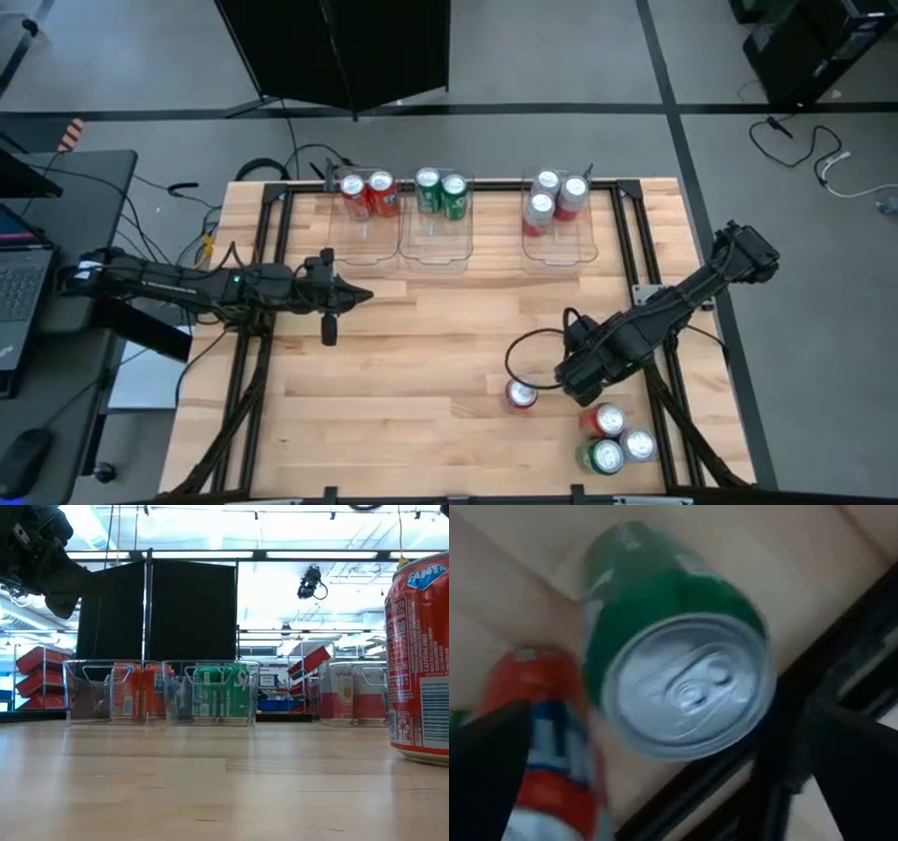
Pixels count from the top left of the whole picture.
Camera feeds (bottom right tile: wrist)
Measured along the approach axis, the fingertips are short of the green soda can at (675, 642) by 0.9 centimetres.
